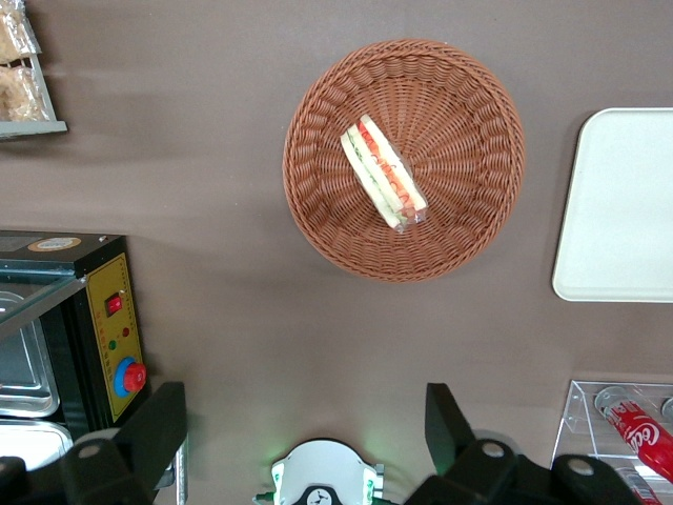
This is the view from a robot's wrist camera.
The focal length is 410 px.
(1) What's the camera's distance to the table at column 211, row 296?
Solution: About 63.1 centimetres.
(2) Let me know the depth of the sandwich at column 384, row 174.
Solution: About 46.3 centimetres.
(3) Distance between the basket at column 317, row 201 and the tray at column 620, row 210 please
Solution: About 41.5 centimetres.
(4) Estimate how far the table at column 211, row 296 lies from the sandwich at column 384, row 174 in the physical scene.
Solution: About 33.7 centimetres.
